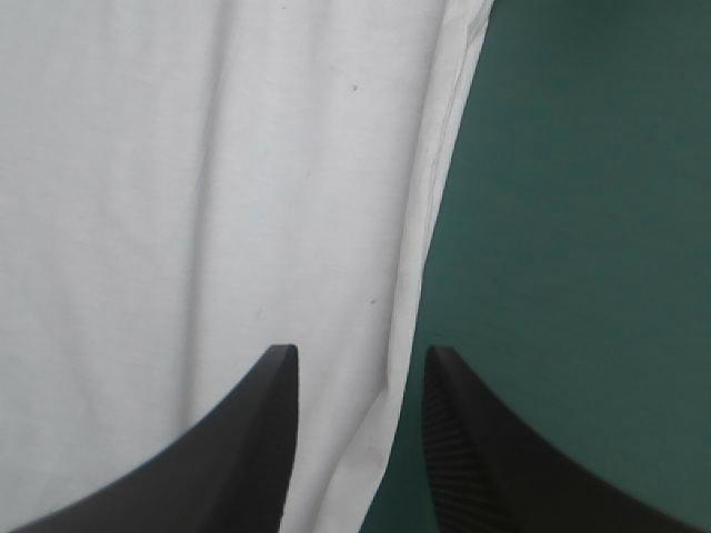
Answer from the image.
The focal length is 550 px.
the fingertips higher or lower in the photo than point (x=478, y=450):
higher
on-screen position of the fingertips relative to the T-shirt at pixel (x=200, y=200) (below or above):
below
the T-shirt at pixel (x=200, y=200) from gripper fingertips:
7 inches
